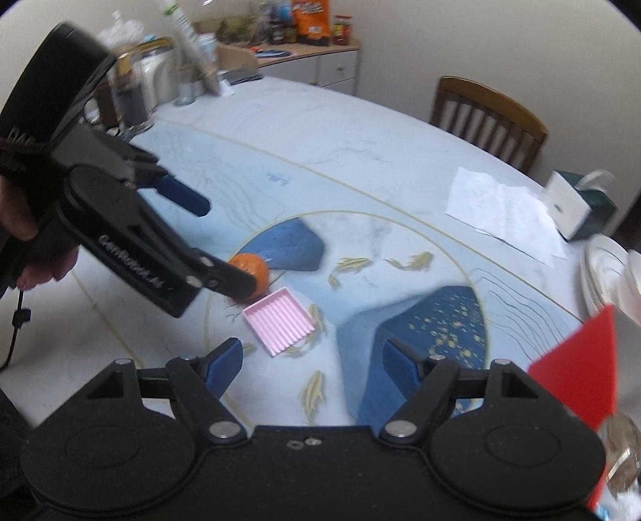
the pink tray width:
43 mm
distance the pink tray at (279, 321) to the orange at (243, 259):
57 mm
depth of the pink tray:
233 mm
